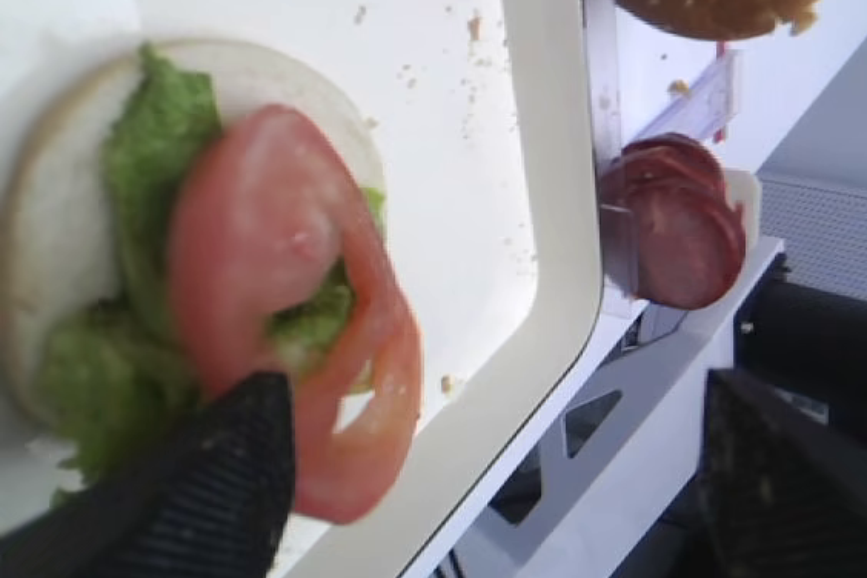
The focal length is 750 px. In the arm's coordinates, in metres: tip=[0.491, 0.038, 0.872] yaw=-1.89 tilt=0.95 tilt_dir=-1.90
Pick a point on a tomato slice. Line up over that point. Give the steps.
Tomato slice: pixel (279, 271)
Where the gripper would land: (293, 341)
Error right in the picture ≈ -0.002 m
Error up in the picture ≈ 0.015 m
Picture right, in the arm's axes = (cos(yaw), sin(yaw)) = (cos(-1.89), sin(-1.89)) = (-0.314, -0.949)
Picture up, in the arm's axes = (-sin(yaw), cos(yaw)) = (0.949, -0.314)
Move = error right × picture right + error up × picture up = -0.002 × (-0.314, -0.949) + 0.015 × (0.949, -0.314) = (0.015, -0.003) m
Target = tip + move = (0.491, 0.038) + (0.015, -0.003) = (0.506, 0.035) m
Distance to move = √(0.015² + (-0.003)²) = 0.015 m
Lined up to begin with (within 0.02 m)? 0.015 < 0.02, so yes
